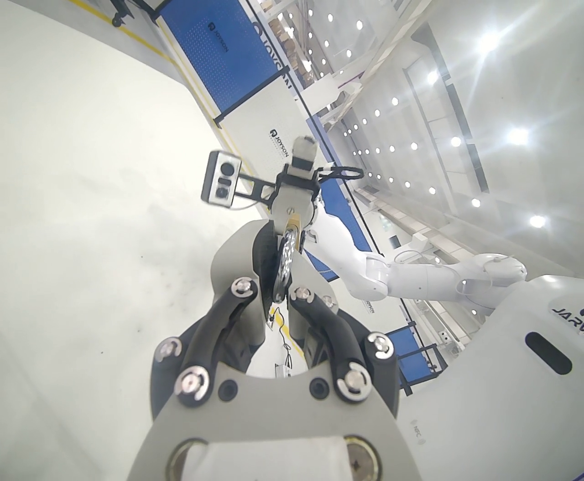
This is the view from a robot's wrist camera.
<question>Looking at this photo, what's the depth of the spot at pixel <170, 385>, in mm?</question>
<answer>65 mm.</answer>
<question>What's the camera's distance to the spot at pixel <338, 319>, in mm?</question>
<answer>81 mm.</answer>
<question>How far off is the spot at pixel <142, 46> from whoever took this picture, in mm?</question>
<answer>2139 mm.</answer>
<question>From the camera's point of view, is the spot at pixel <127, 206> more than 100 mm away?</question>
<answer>Yes.</answer>
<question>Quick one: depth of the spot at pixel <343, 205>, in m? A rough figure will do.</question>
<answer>3.02 m.</answer>
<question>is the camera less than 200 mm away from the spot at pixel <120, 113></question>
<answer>No.</answer>
